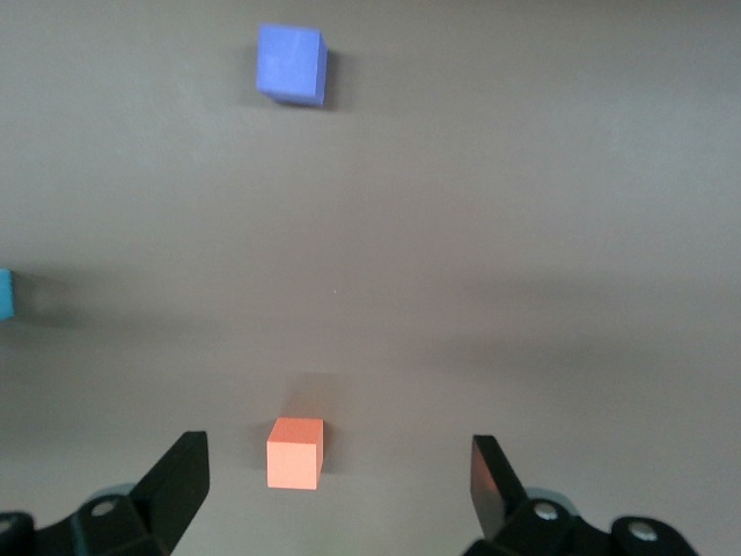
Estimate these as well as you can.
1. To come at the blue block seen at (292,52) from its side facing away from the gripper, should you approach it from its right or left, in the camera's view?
left
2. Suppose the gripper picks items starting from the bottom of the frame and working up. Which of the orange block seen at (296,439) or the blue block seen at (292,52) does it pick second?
the blue block
